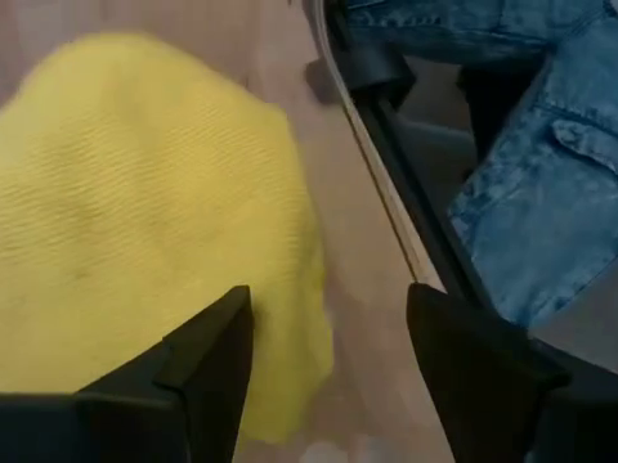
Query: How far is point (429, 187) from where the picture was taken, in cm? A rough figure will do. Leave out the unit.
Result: 23
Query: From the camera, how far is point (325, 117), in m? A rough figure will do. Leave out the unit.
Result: 0.24
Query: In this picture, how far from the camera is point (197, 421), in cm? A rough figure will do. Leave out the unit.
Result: 7
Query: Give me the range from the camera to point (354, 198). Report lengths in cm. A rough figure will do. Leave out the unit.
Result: 23
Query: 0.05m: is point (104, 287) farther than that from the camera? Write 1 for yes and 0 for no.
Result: 1
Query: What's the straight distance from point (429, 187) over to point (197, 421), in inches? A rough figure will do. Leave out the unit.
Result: 8
